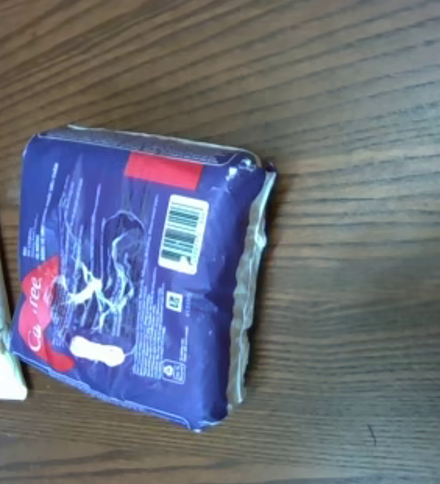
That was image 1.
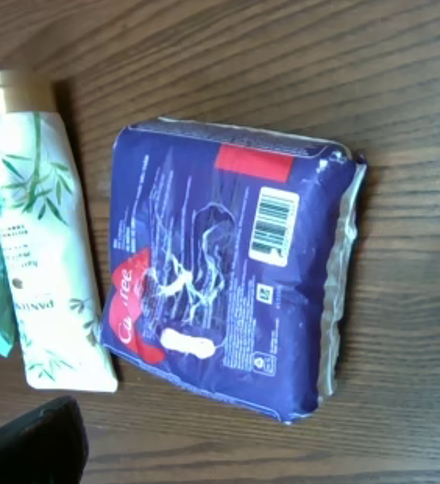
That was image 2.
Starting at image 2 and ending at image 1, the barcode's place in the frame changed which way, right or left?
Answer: left
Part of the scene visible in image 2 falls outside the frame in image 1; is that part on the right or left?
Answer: left
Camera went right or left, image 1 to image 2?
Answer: left
